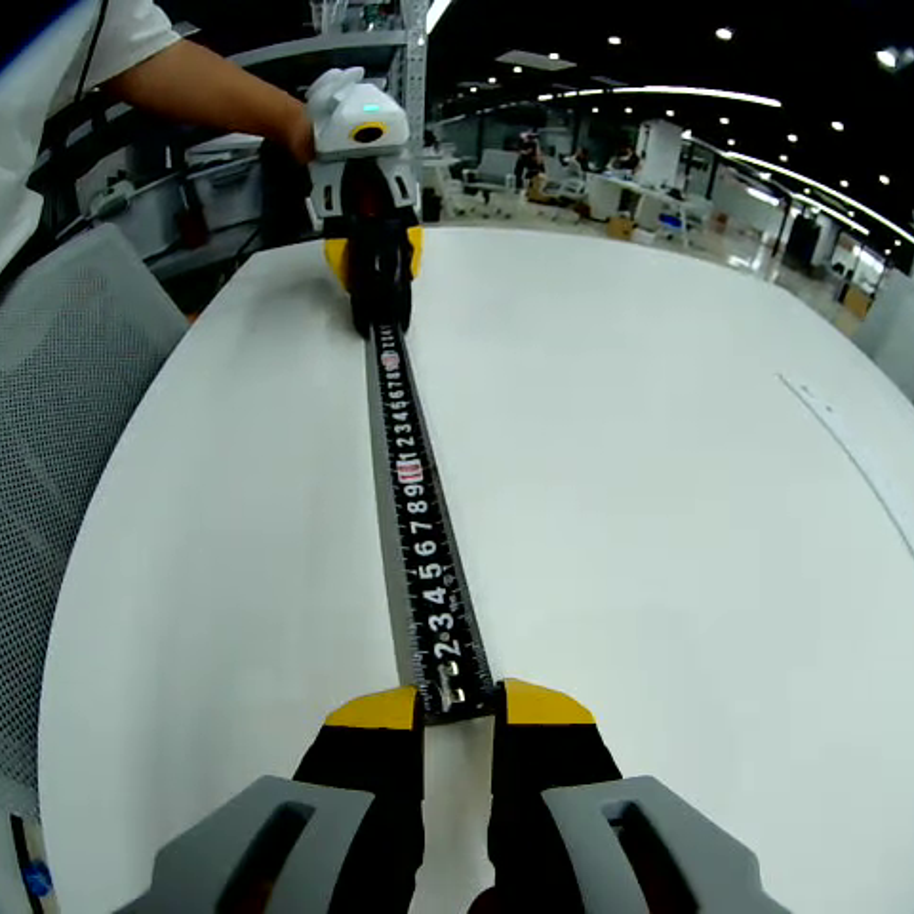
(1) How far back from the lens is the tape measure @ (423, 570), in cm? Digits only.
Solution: 14.6
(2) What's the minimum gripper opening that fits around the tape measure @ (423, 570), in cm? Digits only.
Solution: 2.8
